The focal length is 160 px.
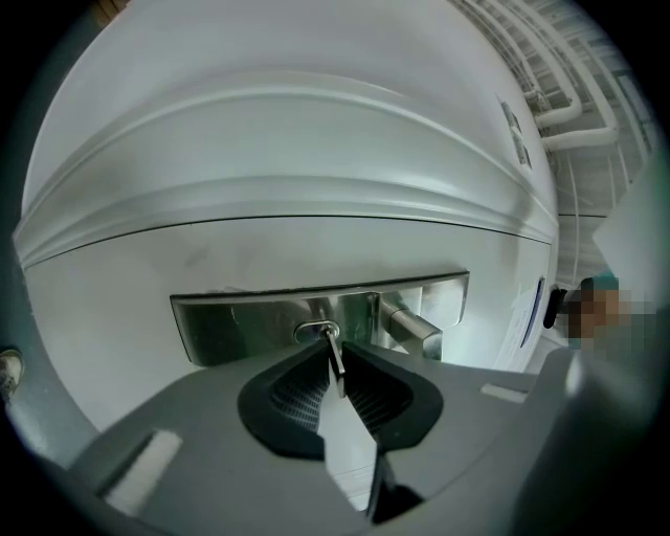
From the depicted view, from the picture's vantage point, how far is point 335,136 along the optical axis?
0.109 metres

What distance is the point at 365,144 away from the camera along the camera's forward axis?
11.7 cm

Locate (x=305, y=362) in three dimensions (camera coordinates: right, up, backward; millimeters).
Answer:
(-15, -51, -75)

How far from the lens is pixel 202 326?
0.101 meters

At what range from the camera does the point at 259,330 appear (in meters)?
0.109

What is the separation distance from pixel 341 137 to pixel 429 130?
113 mm

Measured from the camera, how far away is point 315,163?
108mm

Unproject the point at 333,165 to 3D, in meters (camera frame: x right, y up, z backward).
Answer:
(0.000, 0.078, -0.113)

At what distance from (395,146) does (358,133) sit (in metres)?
0.038

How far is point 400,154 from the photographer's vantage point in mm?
126

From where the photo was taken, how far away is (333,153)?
11.1 centimetres

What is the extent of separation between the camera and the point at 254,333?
109 millimetres

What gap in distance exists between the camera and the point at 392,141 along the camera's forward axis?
0.402 ft

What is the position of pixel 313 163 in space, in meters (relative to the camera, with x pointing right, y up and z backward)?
(-0.015, 0.077, -0.108)

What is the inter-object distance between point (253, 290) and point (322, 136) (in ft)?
0.448
